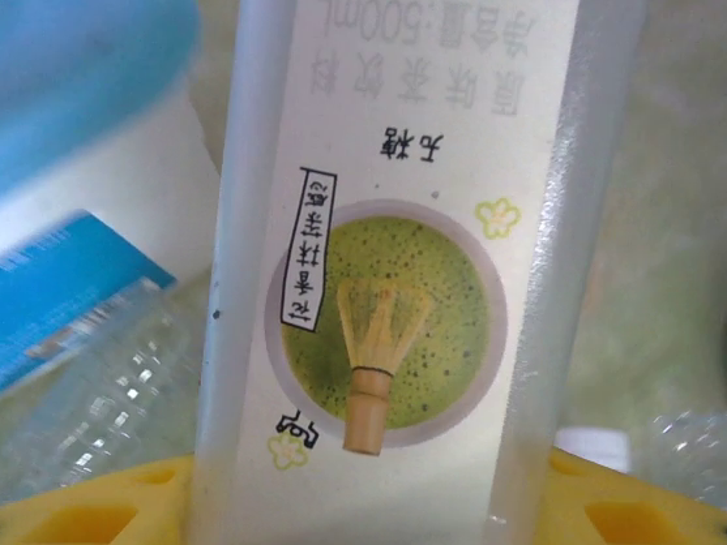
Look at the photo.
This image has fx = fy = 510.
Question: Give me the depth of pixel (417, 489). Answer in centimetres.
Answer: 6.2 centimetres

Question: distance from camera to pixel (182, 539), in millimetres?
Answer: 69 millimetres

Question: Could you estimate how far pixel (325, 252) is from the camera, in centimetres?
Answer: 6.2 centimetres

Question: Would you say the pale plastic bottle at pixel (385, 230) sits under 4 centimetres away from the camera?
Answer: no

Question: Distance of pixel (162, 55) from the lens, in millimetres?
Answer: 146 millimetres

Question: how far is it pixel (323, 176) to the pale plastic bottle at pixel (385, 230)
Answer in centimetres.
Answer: 1.0 centimetres

